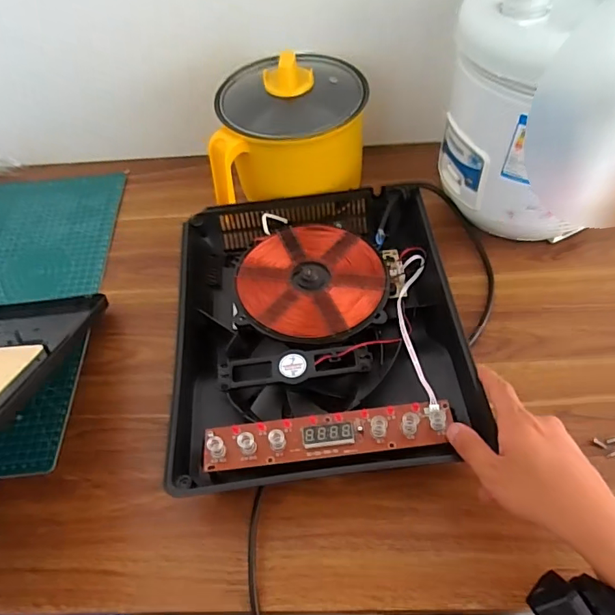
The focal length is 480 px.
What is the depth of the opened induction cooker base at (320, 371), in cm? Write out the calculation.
Opposite edges: (169, 423), (495, 423)
Physical size ≈ 33.5 cm
Apparent size = 495 − 169 = 326 px
Distance = focal length × physical size / apparent size = 480 × 33.5 / 326 = 49.3 cm
